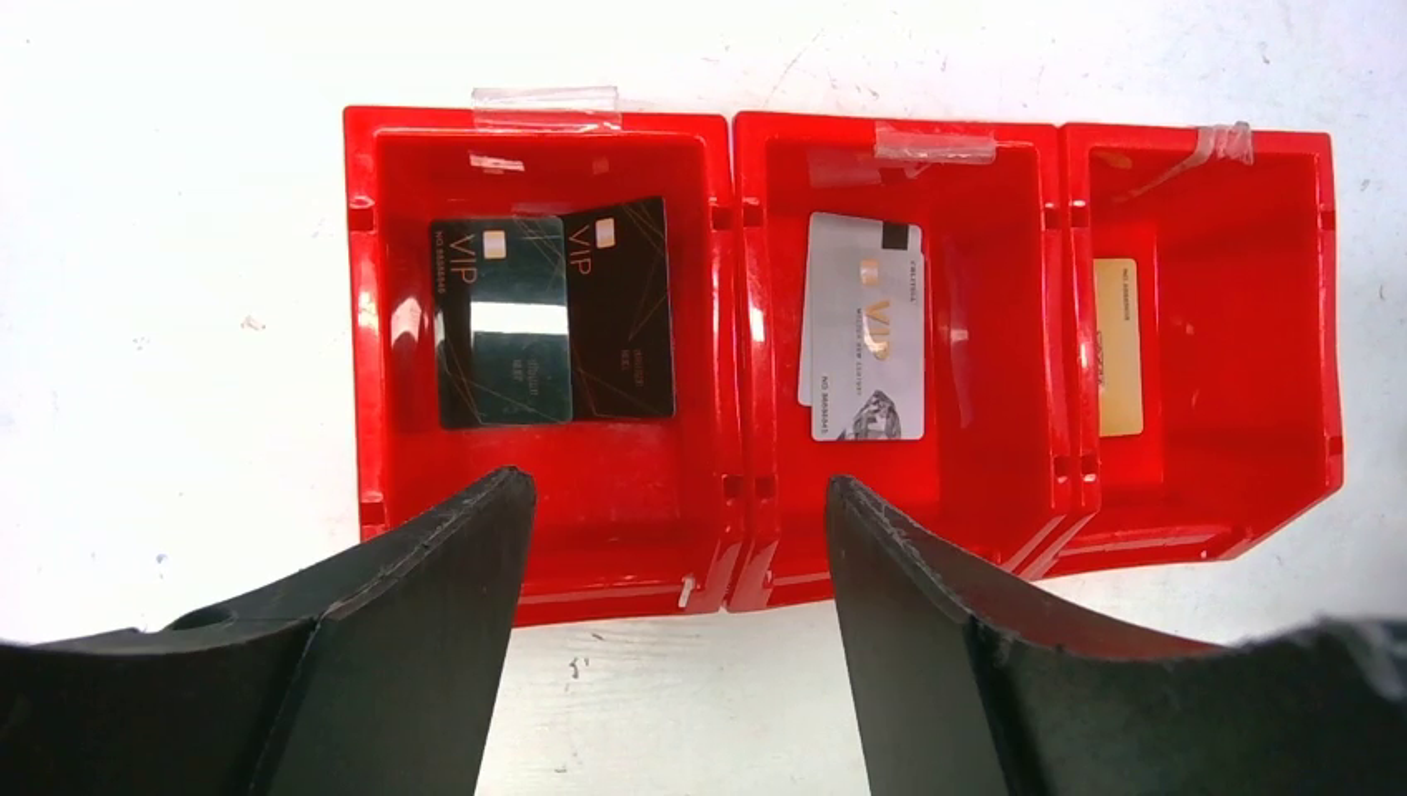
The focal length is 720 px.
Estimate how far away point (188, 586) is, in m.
0.281
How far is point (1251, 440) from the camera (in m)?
0.310
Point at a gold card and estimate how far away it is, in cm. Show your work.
Position in the image: (1115, 272)
Edges: (1114, 260), (1122, 435)
Apparent size = sqrt((1122 - 1114)^2 + (435 - 260)^2) = 175 px
True size: about 8.6 cm
Depth = focal length * true size / apparent size = 720 * 8.6 / 175 = 35.4 cm
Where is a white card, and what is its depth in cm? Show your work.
Position in the image: (861, 281)
Edges: (865, 247), (869, 439)
Apparent size = sqrt((869 - 865)^2 + (439 - 247)^2) = 192 px
True size: about 8.8 cm
Depth = focal length * true size / apparent size = 720 * 8.8 / 192 = 33.0 cm
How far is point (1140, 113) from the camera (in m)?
0.352
